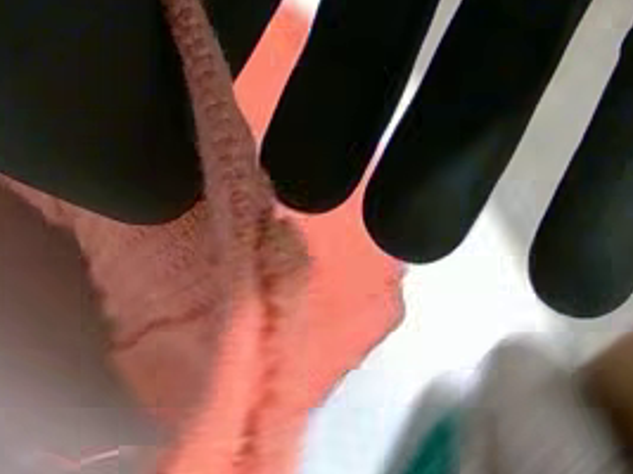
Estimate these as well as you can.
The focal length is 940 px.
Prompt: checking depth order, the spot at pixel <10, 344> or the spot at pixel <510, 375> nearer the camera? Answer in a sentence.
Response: Between the spot at pixel <10, 344> and the spot at pixel <510, 375>, the one more in the foreground is the spot at pixel <10, 344>.

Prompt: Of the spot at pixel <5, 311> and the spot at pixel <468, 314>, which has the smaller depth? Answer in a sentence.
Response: Between the spot at pixel <5, 311> and the spot at pixel <468, 314>, the one that comes first in depth is the spot at pixel <5, 311>.

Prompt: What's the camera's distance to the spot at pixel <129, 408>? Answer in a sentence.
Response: From the lens, the spot at pixel <129, 408> is about 24.6 centimetres away.

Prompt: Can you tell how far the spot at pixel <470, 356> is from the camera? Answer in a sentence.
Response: The spot at pixel <470, 356> is at a depth of 46.2 centimetres.

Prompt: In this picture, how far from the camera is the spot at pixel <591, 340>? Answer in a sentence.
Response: The spot at pixel <591, 340> appears at a camera distance of 62.0 centimetres.

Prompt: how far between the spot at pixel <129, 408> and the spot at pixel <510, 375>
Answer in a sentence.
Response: As the crow flies, the spot at pixel <129, 408> to the spot at pixel <510, 375> is 13.6 centimetres.

